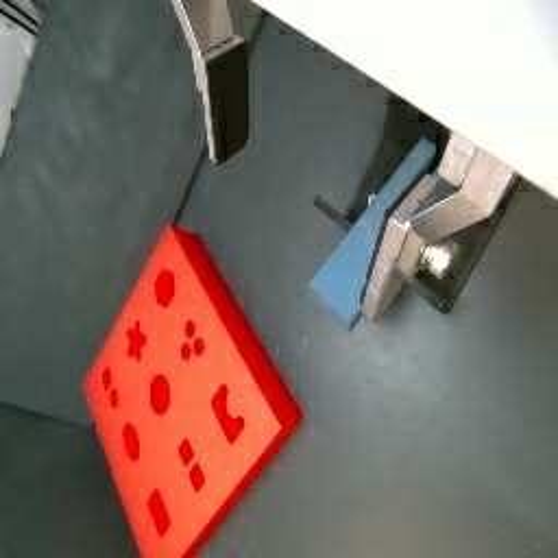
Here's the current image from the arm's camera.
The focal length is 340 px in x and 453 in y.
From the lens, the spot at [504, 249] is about 284 mm away.
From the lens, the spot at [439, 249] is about 295 mm away.
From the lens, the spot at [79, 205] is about 447 mm away.
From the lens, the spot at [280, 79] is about 411 mm away.
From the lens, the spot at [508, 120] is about 61 mm away.
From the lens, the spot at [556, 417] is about 260 mm away.
